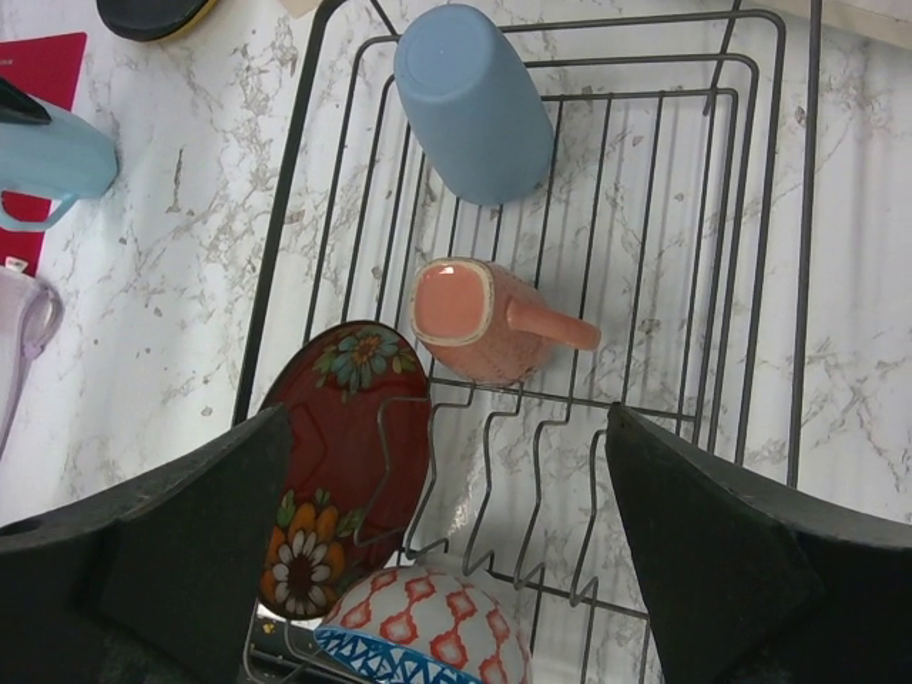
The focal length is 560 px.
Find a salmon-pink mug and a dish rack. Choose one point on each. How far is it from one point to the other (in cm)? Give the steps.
Salmon-pink mug: pixel (486, 324), depth ~ 25.7 cm
Dish rack: pixel (641, 238), depth ~ 34.7 cm
Gap across the image ~ 11.7 cm
Depth gap = 34.7 - 25.7 = 9.0 cm
Total distance = sqrt(gap across the image**2 + depth gap**2) = sqrt(11.7**2 + 9.0**2) = 14.8 cm
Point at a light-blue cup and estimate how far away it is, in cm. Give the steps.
Position in the image: (476, 114)
Edges: (415, 134), (529, 77)
Size in the image = sqrt((529 - 415)**2 + (134 - 77)**2) = 127 px
Actual size ~ 6.7 cm
Depth = focal length * actual size / size in the image = 560 * 6.7 / 127 = 29.5 cm
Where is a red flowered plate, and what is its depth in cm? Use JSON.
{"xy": [359, 369], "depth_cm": 31.5}
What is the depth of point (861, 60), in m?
0.320
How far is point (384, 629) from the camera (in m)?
0.241
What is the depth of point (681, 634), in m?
0.100
